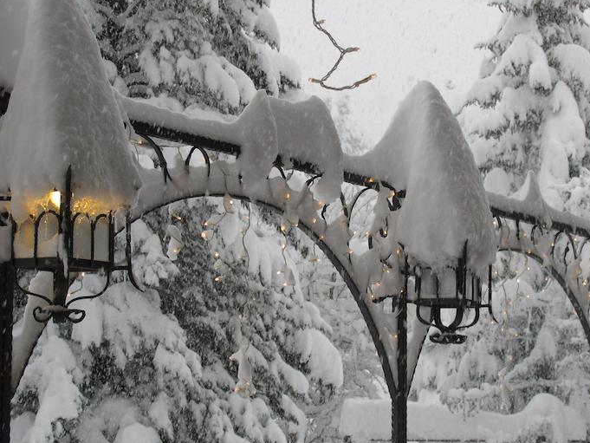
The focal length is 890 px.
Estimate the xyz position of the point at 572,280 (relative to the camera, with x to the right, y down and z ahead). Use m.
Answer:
(1.80, 0.38, 5.70)

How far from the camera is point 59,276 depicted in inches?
102

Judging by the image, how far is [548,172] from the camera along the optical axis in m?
12.6

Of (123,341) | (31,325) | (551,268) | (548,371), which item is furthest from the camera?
(548,371)

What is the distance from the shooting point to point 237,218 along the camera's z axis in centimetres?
828

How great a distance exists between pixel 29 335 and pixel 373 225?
6.09 ft

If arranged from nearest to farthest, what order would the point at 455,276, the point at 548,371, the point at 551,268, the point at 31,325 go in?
the point at 31,325 → the point at 455,276 → the point at 551,268 → the point at 548,371

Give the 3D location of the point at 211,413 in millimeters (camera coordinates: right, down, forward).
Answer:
(-757, 1748, 8173)

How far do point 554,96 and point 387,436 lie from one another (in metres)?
6.06

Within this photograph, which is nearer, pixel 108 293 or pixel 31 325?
pixel 31 325

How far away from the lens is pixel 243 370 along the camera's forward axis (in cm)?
734

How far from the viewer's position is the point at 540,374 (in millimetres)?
12492

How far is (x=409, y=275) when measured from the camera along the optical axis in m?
4.06

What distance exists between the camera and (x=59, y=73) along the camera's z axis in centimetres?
253

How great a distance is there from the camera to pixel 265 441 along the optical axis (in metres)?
8.53

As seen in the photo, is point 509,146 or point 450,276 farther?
point 509,146

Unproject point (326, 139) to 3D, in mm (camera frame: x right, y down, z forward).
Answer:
(136, -357, 3864)

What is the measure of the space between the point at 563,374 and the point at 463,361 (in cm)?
141

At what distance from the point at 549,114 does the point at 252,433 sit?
760 centimetres

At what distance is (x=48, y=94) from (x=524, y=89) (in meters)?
12.1

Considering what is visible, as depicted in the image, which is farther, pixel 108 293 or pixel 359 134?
pixel 359 134

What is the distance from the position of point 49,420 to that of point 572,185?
290 inches

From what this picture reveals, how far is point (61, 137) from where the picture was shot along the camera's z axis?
7.99 ft
